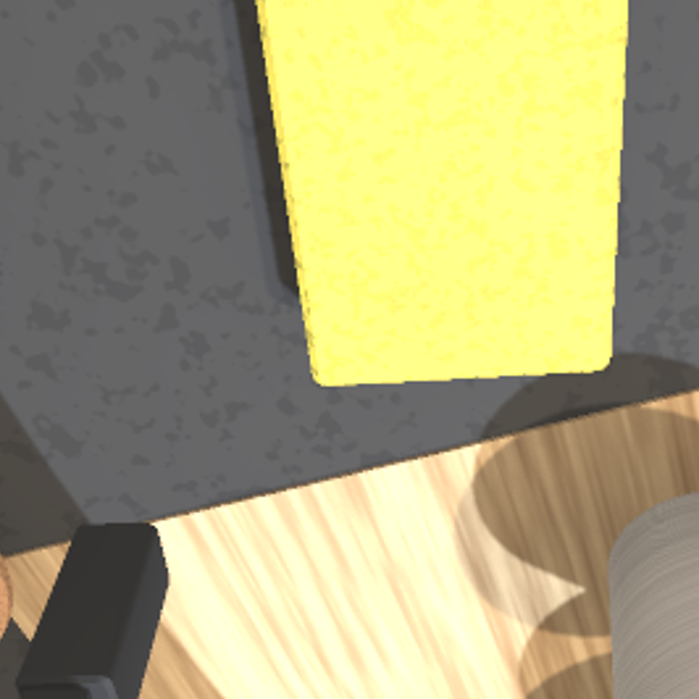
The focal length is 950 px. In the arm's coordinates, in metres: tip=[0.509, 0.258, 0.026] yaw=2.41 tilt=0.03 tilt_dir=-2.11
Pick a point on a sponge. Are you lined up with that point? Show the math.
Sponge: at (448, 106)
Going straight down, the gripper lands at: (469, 175)
Error right in the picture: about -0.004 m
Error up in the picture: about 0.015 m
Picture right, in the arm's axes = (cos(yaw), sin(yaw)) = (cos(2.41), sin(2.41)) = (-0.744, 0.668)
Picture up, in the arm's axes = (-sin(yaw), cos(yaw)) = (-0.668, -0.744)
Move = error right * picture right + error up * picture up = -0.004 * (-0.744, 0.668) + 0.015 * (-0.668, -0.744) = (-0.007, -0.014) m
Goal = tip + move = (0.509, 0.258) + (-0.007, -0.014) = (0.502, 0.244) m
Length of the move = sqrt((-0.007)^2 + (-0.014)^2) = 0.016 m
Lined up (within 0.02 m)? 0.016 < 0.02, so yes
